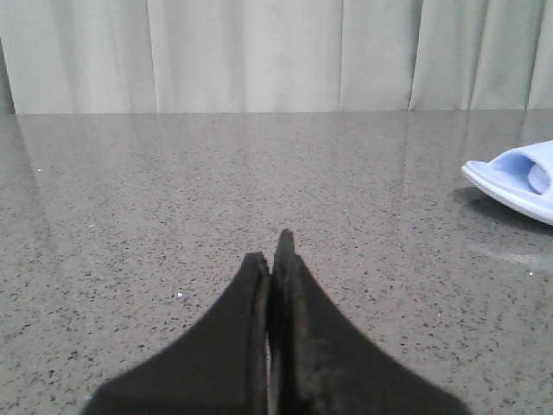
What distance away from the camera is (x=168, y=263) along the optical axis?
0.299m

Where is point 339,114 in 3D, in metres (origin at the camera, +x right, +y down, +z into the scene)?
(0.105, -0.125, 0.719)

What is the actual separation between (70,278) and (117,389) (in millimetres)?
259

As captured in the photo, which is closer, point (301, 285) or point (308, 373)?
point (308, 373)

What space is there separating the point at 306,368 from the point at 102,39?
2.445ft

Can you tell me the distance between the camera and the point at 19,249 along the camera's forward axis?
0.322m

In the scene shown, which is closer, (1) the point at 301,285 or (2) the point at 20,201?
(1) the point at 301,285

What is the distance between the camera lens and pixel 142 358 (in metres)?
0.217

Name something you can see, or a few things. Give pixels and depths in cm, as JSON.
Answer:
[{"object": "slipper", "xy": [519, 178], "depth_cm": 37.7}]

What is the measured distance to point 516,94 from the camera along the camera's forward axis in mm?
717

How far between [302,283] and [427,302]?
18.0 cm

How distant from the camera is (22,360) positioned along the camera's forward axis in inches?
8.56

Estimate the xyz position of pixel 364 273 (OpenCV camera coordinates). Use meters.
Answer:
(0.058, 0.057, 0.282)

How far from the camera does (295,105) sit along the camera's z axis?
73.5 centimetres

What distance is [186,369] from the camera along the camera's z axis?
63 millimetres

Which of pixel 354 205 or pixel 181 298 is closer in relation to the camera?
pixel 181 298

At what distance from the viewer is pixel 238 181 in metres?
0.440

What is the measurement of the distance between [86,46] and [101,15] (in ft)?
0.188
